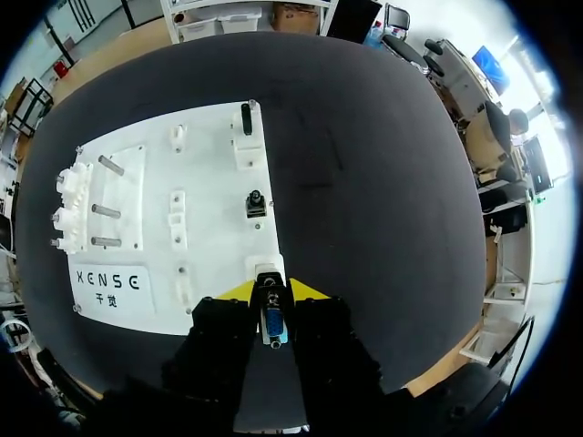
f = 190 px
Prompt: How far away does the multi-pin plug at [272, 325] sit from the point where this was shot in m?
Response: About 0.095 meters.

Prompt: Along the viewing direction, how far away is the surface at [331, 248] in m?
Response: About 0.191 meters.

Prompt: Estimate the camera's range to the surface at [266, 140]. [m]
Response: About 0.204 meters.

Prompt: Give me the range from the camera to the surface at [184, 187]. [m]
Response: About 0.176 meters.

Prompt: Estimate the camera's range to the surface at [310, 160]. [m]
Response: About 0.206 meters.

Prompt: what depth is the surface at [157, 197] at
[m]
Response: About 0.170 meters.

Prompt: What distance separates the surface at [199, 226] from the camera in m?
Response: About 0.172 meters.

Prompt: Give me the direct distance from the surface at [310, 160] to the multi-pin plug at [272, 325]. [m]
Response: About 0.168 meters.

